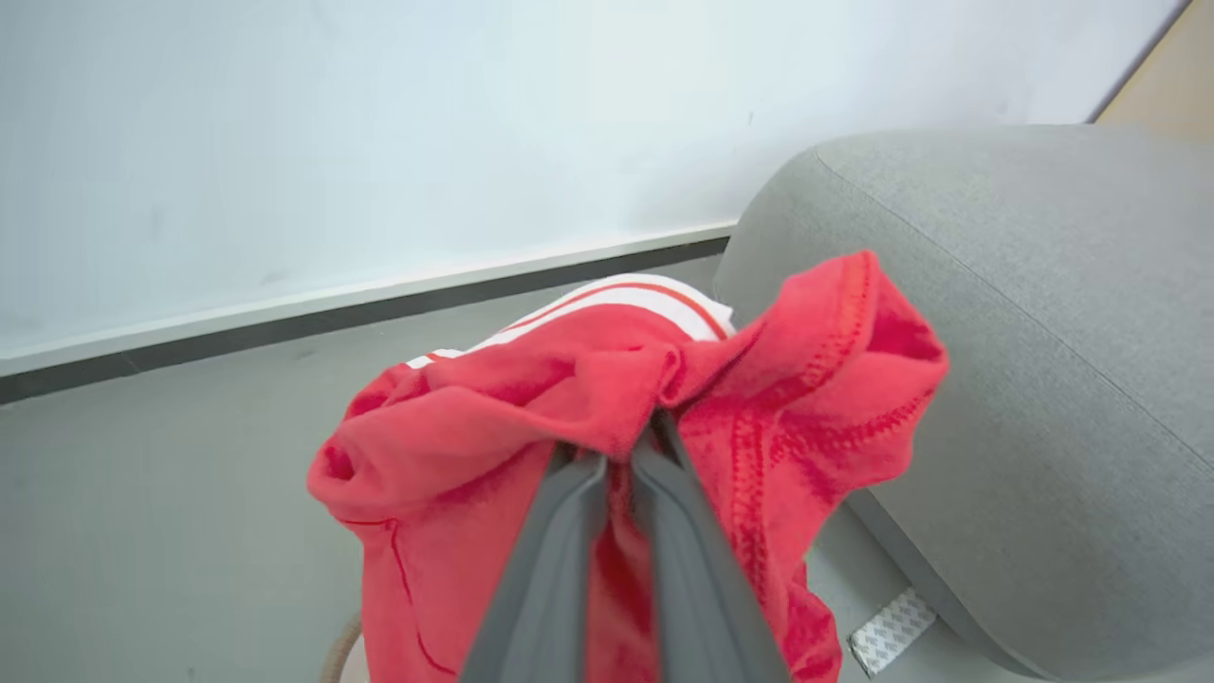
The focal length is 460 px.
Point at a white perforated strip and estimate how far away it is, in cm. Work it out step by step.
Pixel: (887, 630)
Opposite edges: (876, 614), (905, 649)
Apparent span = sqrt((905 - 876)^2 + (649 - 614)^2) = 45 px
Actual span: about 4.6 cm
Distance = focal length * actual span / apparent span = 460 * 4.6 / 45 = 47.0 cm
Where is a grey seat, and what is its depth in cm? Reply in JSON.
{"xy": [1043, 333], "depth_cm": 34.6}
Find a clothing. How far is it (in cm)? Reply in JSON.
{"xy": [778, 398], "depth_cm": 9.8}
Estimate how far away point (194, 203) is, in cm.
46.0
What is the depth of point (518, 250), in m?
0.70
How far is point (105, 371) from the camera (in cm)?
52.8
